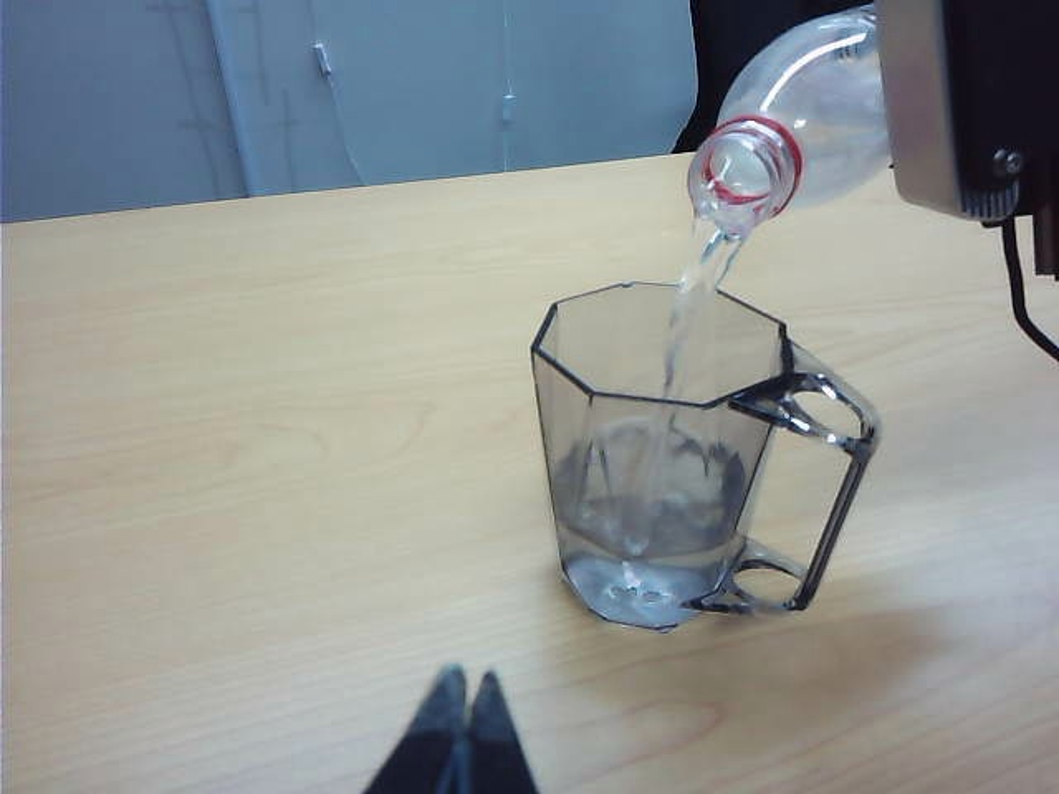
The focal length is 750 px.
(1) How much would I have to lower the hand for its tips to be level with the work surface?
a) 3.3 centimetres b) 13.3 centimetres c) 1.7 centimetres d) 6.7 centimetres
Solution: b)
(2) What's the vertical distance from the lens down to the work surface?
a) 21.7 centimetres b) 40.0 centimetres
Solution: a)
